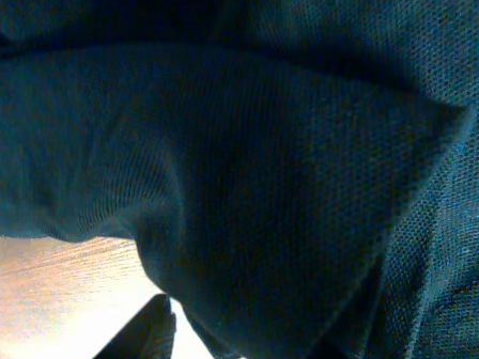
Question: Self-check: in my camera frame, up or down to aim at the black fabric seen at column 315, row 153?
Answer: up

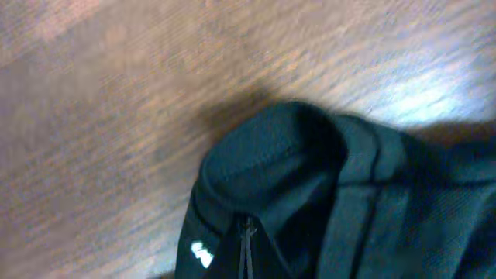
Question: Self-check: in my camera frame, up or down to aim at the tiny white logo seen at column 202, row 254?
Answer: down

